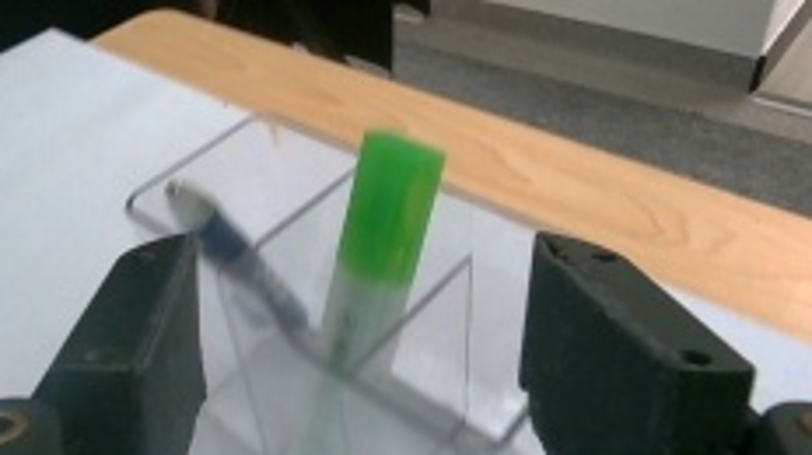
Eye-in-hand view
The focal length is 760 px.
gripper aperture needed for the green cap?
A: 0.022 metres B: 0.010 metres
A
How far does the organizer lie from the point of view of this shot?
A: 0.285 metres B: 0.183 metres
B
what is distance of the green cap to the camera
A: 0.040 metres B: 0.120 metres C: 0.208 metres D: 0.069 metres
C
How much does the green cap measure along its longest side?
A: 0.019 metres B: 0.028 metres C: 0.039 metres D: 0.014 metres
C
